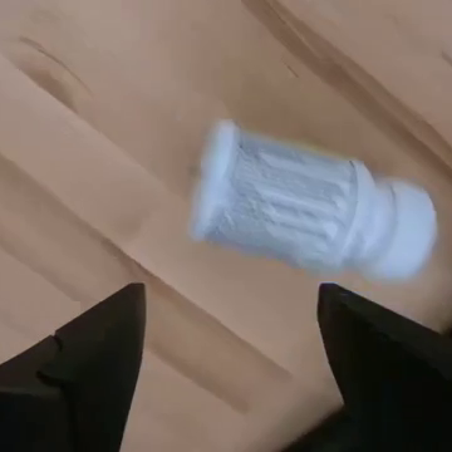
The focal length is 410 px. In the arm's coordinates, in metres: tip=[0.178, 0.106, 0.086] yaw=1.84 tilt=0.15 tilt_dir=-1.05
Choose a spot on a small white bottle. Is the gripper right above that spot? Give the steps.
Small white bottle: at (294, 205)
Going straight down, the gripper lands at: (244, 228)
Offset right in the picture ≈ 0.018 m
Offset up in the picture ≈ 0.010 m
Picture right, in the arm's axes = (cos(yaw), sin(yaw)) = (cos(1.84), sin(1.84)) = (-0.266, 0.964)
Picture up, in the arm's axes = (-sin(yaw), cos(yaw)) = (-0.964, -0.266)
Move = offset right · picture right + offset up · picture up = 0.018 · (-0.266, 0.964) + 0.010 · (-0.964, -0.266) = (-0.014, 0.015) m
New position = tip + move = (0.178, 0.106) + (-0.014, 0.015) = (0.164, 0.121) m
Length of the move = √((-0.014)² + 0.015²) = 0.021 m
Lined up (within 0.02 m)? 0.021 ≥ 0.02, so no
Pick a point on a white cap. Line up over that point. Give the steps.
White cap: at (403, 256)
Going straight down, the gripper lands at: (244, 228)
Offset right in the picture ≈ 0.063 m
Offset up in the picture ≈ -0.012 m
Picture right, in the arm's axes = (cos(yaw), sin(yaw)) = (cos(1.84), sin(1.84)) = (-0.266, 0.964)
Picture up, in the arm's axes = (-sin(yaw), cos(yaw)) = (-0.964, -0.266)
Move = offset right · picture right + offset up · picture up = 0.063 · (-0.266, 0.964) + (-0.012) · (-0.964, -0.266) = (-0.005, 0.064) m
New position = tip + move = (0.178, 0.106) + (-0.005, 0.064) = (0.173, 0.170) m
Length of the move = √((-0.005)² + 0.064²) = 0.064 m
Lined up to begin with (within 0.02 m)? 0.064 ≥ 0.02, so no
